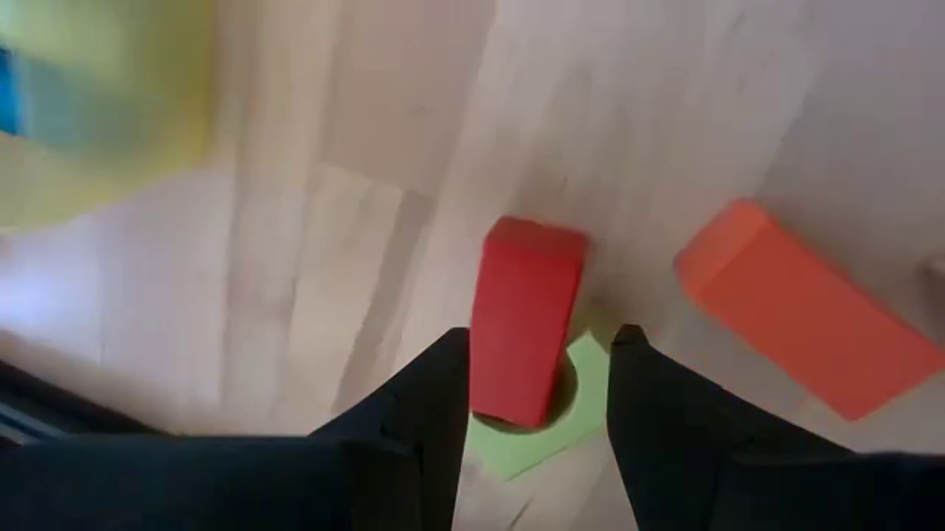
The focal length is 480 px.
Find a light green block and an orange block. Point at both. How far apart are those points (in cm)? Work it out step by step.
Light green block: at (539, 435), depth ≈ 15.4 cm
Orange block: at (805, 310), depth ≈ 12.4 cm
Difference across the image ≈ 7.8 cm
Depth difference = 15.4 − 12.4 = 3.0 cm
Straight-line distance = √(difference across the image² + depth difference²) = √(7.8² + 3.0²) = 8.4 cm
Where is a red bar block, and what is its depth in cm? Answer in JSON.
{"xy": [523, 316], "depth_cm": 14.1}
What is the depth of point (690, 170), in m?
0.15
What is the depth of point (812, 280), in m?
0.12
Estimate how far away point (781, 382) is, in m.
0.16
